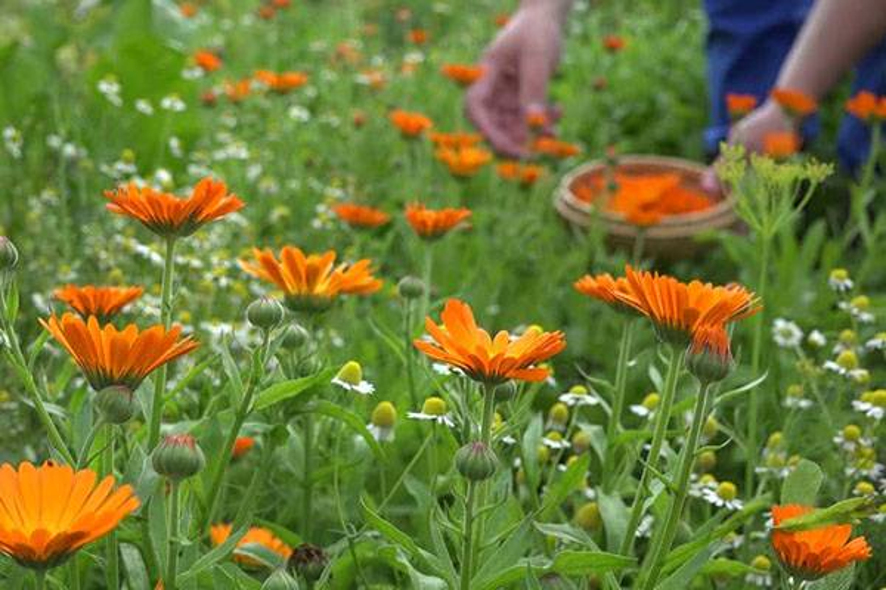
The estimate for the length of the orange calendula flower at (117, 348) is 6 cm.
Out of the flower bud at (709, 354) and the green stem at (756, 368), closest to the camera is the flower bud.
